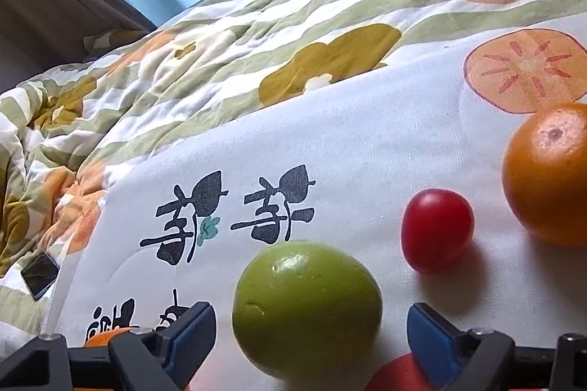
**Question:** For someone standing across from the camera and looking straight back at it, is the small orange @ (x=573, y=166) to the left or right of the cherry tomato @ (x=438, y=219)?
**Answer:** left

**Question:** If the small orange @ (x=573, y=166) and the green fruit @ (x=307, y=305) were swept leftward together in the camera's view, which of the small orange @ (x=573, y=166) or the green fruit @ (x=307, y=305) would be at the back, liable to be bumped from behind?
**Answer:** the small orange

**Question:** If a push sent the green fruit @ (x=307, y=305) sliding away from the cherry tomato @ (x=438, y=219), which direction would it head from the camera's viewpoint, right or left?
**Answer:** left

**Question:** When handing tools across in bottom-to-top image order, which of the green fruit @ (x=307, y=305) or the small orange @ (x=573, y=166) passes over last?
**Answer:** the small orange

